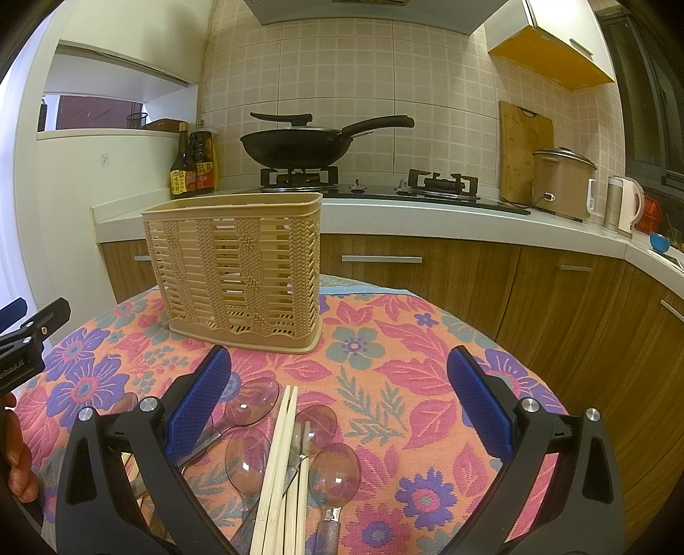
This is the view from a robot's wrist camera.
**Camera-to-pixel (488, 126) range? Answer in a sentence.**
As far as I can tell, pixel (488, 126) is 83.7 cm from the camera.

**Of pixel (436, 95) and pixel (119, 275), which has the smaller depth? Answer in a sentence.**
The nearer to the camera, of pixel (436, 95) and pixel (119, 275), is pixel (119, 275).

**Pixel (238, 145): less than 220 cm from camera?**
Yes

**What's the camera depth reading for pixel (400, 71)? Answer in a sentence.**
The camera depth at pixel (400, 71) is 77.7 cm.

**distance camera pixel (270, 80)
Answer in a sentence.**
The camera's distance to pixel (270, 80) comes out to 80.5 cm.

